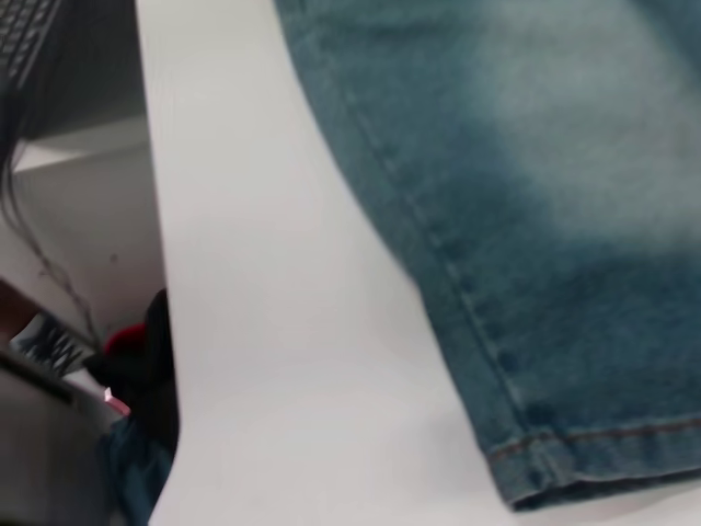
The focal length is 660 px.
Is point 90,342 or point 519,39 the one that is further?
point 90,342

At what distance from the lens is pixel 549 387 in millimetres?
243

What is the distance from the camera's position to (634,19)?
0.344 metres

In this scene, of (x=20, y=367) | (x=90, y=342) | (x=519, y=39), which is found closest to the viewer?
(x=519, y=39)

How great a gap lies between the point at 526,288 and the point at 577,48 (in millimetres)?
147

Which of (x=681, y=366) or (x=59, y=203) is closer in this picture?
(x=681, y=366)

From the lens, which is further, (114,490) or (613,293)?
(114,490)

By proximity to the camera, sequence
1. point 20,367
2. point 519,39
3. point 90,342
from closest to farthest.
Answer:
point 519,39 < point 20,367 < point 90,342

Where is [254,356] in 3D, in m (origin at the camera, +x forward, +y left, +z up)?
(0.282, 0.044, -0.039)

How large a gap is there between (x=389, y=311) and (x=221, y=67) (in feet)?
0.669

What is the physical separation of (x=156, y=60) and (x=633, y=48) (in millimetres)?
274

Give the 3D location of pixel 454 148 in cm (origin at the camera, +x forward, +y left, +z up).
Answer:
(31.8, -4.6, 5.6)

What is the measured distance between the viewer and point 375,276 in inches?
11.36

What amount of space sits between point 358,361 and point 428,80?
16.9 cm

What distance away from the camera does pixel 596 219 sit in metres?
0.279

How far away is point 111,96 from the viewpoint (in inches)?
27.33

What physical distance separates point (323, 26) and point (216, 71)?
6.9 centimetres

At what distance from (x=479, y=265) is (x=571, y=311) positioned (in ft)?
0.135

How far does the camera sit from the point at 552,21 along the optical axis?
0.358 m

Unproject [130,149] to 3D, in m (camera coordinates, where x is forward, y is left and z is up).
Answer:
(0.669, 0.227, 0.115)

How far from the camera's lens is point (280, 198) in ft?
1.061

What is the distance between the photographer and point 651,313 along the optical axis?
254mm

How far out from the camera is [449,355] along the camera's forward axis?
0.260m
